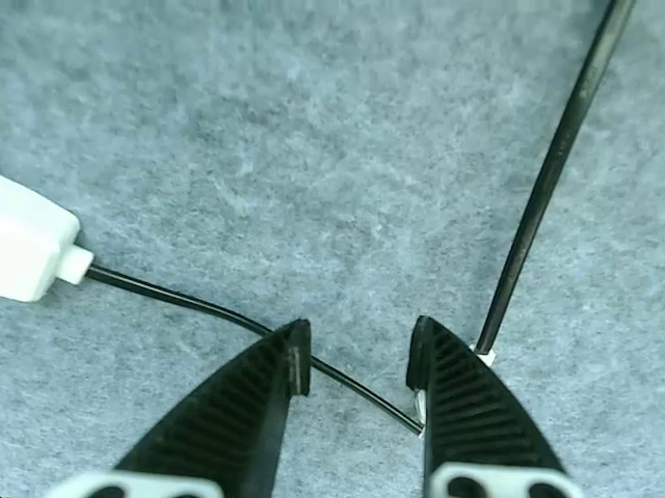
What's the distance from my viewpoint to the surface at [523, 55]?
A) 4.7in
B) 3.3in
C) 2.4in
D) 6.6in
A
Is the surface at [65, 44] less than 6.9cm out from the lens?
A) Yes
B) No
B
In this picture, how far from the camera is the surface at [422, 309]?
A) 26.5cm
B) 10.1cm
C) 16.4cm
C
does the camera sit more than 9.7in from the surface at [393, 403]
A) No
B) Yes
A
